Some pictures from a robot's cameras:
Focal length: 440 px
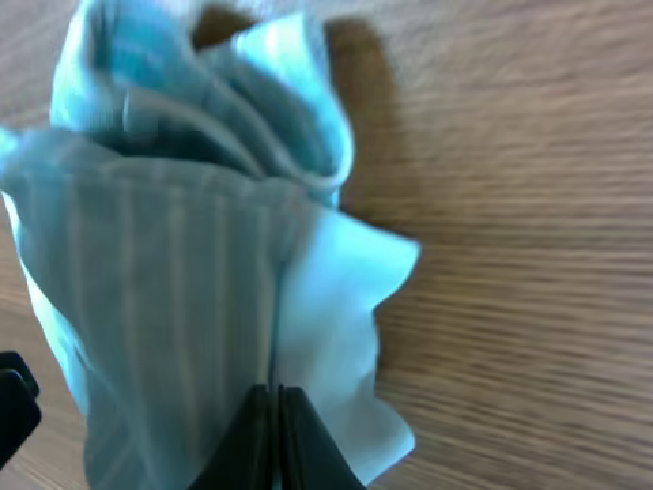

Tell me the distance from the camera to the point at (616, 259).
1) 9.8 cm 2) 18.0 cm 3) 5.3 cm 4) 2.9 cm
1) 9.8 cm

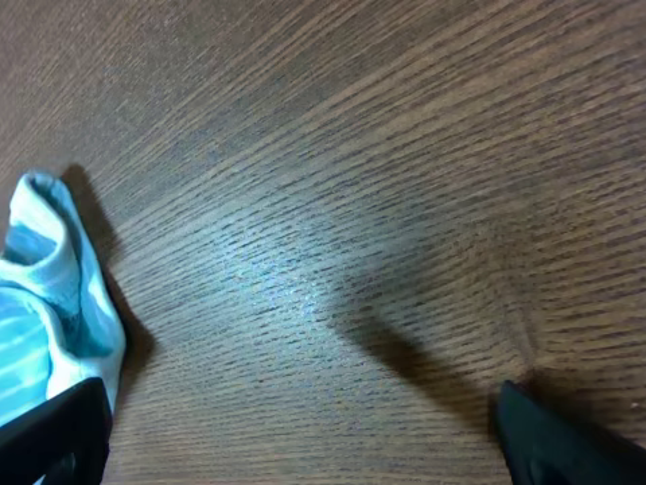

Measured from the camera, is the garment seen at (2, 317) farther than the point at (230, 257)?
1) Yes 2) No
1) Yes

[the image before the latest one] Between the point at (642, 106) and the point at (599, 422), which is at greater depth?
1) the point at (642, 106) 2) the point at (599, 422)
2) the point at (599, 422)

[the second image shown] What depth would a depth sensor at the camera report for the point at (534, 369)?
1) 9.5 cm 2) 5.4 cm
1) 9.5 cm

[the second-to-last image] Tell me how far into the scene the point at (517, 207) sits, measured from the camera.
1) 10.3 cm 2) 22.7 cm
1) 10.3 cm

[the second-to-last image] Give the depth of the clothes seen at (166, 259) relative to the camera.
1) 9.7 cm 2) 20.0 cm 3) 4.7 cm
1) 9.7 cm

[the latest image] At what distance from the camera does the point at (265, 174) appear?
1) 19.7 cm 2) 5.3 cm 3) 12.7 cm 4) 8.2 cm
3) 12.7 cm

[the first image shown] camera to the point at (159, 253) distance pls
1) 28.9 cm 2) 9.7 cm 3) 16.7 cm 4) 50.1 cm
2) 9.7 cm

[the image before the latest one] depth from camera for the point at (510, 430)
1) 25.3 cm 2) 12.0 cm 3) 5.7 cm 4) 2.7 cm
2) 12.0 cm

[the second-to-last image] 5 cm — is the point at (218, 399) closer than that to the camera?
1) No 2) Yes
1) No

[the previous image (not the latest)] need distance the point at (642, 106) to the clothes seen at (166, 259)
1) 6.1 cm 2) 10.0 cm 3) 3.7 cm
2) 10.0 cm

